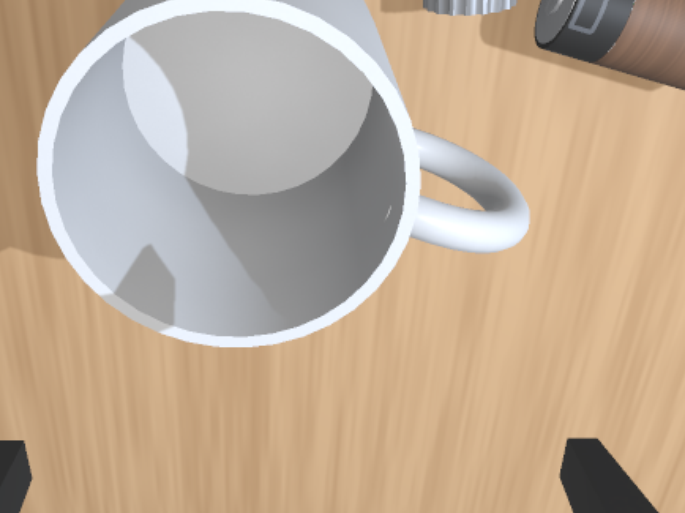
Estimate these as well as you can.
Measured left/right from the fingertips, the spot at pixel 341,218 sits 1.3 cm right.
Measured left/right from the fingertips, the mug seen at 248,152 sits 1.3 cm left.
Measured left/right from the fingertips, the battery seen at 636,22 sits 8.5 cm right.
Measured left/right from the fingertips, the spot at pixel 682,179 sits 12.2 cm right.
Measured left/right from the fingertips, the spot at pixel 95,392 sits 7.3 cm left.
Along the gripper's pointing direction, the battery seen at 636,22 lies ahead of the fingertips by 12.4 cm.
